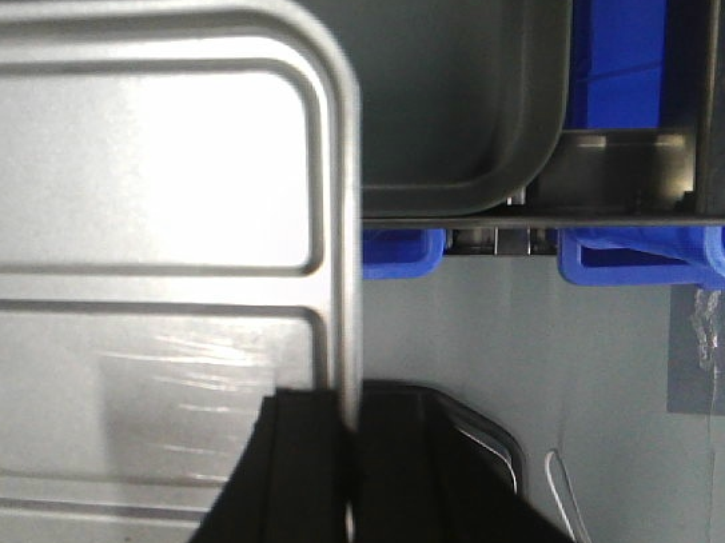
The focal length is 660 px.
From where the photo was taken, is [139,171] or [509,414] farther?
[509,414]

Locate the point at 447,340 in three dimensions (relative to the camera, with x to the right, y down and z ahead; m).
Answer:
(0.134, 0.109, 1.042)

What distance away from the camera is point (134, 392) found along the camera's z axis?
138 mm

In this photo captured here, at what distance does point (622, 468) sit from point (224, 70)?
1.095 meters

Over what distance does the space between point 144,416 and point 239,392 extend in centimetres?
2.2

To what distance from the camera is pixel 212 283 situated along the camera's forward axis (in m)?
0.131

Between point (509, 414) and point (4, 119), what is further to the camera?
point (509, 414)

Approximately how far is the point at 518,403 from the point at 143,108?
994 mm

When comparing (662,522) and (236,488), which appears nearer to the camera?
(236,488)

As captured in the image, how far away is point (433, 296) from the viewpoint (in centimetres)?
103.8

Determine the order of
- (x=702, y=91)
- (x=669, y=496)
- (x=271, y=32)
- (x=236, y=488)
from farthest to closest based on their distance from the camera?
(x=669, y=496) → (x=702, y=91) → (x=271, y=32) → (x=236, y=488)

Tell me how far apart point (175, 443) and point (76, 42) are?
8.3cm

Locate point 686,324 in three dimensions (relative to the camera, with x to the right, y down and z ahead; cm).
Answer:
(49.0, 8.0, 102.3)

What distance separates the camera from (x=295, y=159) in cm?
12.6

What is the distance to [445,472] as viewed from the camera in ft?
0.297

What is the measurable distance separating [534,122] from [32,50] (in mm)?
163

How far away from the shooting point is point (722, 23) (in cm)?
21.7

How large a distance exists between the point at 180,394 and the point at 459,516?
7.5cm

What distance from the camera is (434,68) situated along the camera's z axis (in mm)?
249

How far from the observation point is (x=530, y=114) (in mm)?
234

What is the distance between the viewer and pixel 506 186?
232 millimetres

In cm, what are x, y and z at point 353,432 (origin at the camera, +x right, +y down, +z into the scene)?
(-0.1, 2.5, 10.4)

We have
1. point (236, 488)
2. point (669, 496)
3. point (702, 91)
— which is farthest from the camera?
point (669, 496)
